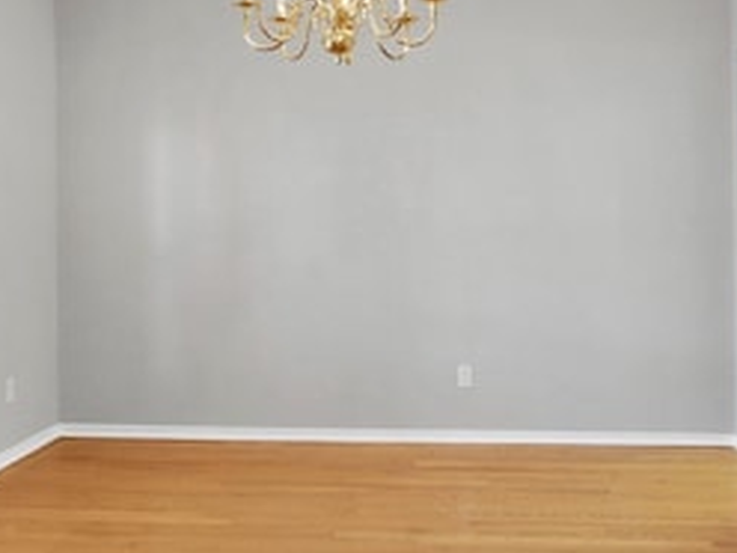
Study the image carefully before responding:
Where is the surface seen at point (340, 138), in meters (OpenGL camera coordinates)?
(-0.17, 0.81, -5.94)

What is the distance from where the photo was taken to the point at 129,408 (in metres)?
6.15

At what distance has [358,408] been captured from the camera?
19.8 ft

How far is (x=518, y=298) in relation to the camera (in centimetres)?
593

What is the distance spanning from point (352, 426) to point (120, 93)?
2.41 meters

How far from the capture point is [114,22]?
603cm

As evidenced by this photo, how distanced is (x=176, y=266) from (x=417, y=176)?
1523 millimetres

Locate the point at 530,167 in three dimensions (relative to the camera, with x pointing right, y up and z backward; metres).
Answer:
(0.92, 0.63, -5.87)

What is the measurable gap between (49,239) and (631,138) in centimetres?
343

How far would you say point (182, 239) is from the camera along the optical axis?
239 inches

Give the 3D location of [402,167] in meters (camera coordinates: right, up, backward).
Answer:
(0.19, 0.64, -5.93)

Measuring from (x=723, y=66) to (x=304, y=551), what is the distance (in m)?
3.61

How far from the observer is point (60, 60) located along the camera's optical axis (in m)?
6.08

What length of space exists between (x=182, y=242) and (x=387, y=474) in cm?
188

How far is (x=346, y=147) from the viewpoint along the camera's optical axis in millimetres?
5940

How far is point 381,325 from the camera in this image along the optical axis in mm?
5996

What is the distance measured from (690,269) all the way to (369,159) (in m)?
1.92

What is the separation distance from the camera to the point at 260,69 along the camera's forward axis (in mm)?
5956
